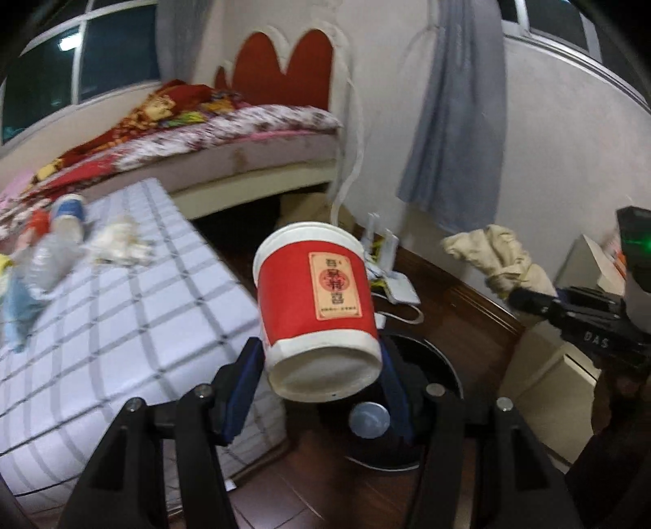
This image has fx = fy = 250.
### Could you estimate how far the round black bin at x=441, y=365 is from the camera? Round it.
Approximately 36 centimeters.

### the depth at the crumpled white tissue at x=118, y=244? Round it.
Roughly 18 centimeters.

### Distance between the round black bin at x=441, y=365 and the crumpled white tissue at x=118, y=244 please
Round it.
46 centimeters

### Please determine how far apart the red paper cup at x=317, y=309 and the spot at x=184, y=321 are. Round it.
Best guess: 10 centimeters.

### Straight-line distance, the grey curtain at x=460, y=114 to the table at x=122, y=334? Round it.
The distance is about 71 centimeters.

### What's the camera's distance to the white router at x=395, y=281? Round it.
Close to 82 centimeters.

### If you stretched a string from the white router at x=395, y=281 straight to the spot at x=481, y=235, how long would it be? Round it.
Somewhere around 65 centimeters.

